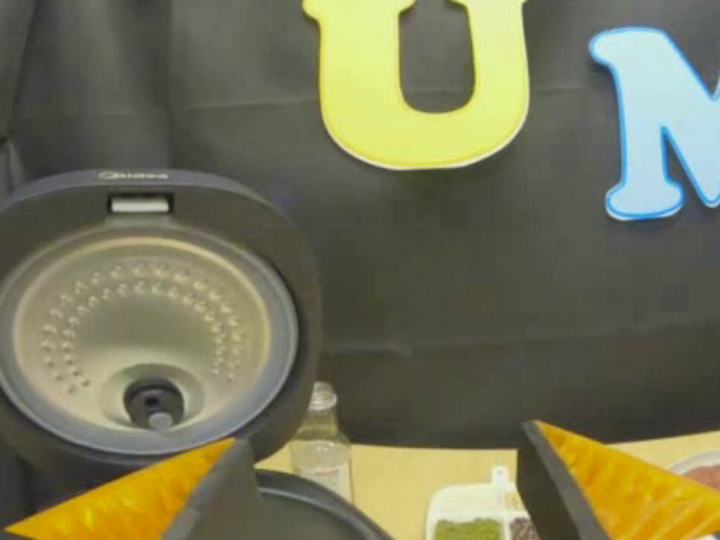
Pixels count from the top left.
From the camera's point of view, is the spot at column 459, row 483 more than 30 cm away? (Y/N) Y
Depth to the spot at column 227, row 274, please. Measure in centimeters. Roughly 37.7 cm from the viewpoint.
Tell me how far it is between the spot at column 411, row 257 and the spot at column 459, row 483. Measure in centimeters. About 38.1 cm, straight-line.
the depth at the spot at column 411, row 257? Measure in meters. Roughly 0.813 m.
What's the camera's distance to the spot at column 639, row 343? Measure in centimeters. Approximately 77.6 cm.
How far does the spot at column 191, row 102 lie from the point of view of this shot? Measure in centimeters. About 83.4 cm from the camera.
